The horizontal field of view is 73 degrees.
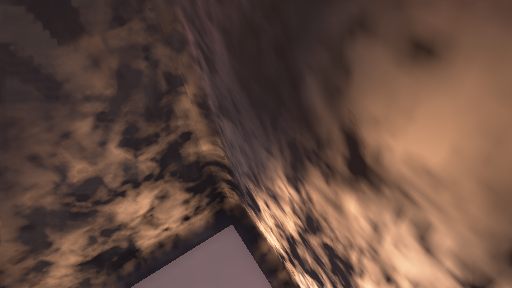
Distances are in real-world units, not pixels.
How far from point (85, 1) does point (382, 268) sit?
287mm

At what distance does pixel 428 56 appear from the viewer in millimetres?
89

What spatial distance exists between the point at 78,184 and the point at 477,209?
39.1 cm

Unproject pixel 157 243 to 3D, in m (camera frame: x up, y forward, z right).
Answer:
(-0.156, 0.542, -0.154)

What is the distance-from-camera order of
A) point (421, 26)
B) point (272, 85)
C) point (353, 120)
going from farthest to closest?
point (272, 85) → point (353, 120) → point (421, 26)

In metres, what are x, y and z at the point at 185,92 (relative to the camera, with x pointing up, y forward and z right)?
(0.057, 0.382, -0.078)

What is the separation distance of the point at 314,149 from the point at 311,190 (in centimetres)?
4.7

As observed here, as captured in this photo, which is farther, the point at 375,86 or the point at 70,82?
the point at 70,82

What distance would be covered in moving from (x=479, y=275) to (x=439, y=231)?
0.018m

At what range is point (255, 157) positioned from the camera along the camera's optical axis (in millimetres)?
317

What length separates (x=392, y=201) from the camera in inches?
5.55

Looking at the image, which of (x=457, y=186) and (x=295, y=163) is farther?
(x=295, y=163)

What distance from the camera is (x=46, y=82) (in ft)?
0.984

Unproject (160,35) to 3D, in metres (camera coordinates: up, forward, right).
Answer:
(0.102, 0.325, -0.090)

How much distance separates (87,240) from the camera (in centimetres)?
45.5

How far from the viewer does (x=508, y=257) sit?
100 mm

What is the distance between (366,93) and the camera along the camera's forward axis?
120 millimetres

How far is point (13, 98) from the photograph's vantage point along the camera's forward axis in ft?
0.964

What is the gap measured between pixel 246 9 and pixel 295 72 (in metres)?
0.043

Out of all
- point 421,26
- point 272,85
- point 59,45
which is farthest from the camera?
point 59,45

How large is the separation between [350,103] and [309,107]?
3.5 cm

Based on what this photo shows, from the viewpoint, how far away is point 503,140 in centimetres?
8.2

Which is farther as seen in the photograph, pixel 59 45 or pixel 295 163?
pixel 59 45
